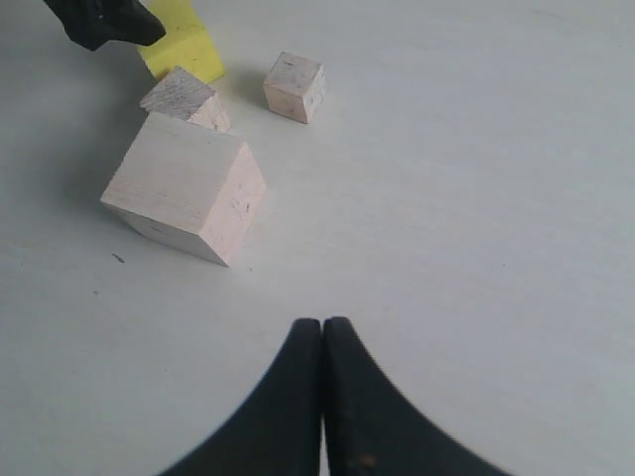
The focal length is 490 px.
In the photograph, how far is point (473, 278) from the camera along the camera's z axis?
377 millimetres

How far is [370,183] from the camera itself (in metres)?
0.419

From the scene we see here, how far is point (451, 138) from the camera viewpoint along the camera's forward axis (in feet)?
1.402

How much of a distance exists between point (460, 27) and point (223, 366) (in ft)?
1.236

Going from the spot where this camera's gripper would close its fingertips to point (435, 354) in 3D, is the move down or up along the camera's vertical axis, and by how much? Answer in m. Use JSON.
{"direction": "down", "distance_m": 0.065}

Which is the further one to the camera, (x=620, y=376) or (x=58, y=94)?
(x=58, y=94)

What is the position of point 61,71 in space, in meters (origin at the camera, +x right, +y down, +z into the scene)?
(-0.262, -0.152, 0.508)

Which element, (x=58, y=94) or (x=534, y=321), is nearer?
(x=534, y=321)

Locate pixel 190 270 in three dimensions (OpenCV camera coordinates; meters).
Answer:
(-0.105, 0.042, 0.406)

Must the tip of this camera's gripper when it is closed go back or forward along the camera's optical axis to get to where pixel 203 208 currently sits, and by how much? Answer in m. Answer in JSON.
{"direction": "forward", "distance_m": 0.216}

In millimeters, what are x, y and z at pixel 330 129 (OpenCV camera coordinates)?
(13, -83, 445)

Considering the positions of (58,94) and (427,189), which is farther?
(58,94)

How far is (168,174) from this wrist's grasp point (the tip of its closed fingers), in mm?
260

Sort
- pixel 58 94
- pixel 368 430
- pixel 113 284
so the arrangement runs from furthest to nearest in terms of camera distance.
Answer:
pixel 58 94, pixel 113 284, pixel 368 430

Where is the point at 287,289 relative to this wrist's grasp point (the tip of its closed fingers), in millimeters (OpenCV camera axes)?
(-25, 22, 270)

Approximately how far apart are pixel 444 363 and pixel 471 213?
4.79 inches

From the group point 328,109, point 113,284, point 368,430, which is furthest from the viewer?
point 328,109

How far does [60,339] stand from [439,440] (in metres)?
0.402

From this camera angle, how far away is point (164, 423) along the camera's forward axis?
0.361 meters

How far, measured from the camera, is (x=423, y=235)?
39.6cm

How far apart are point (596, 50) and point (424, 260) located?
257 mm

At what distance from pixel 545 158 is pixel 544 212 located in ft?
0.164

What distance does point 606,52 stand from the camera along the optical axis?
44.4 cm

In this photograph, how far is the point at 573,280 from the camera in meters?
0.369

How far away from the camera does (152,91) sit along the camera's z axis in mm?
411

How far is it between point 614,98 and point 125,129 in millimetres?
441

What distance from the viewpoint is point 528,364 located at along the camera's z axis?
1.146ft
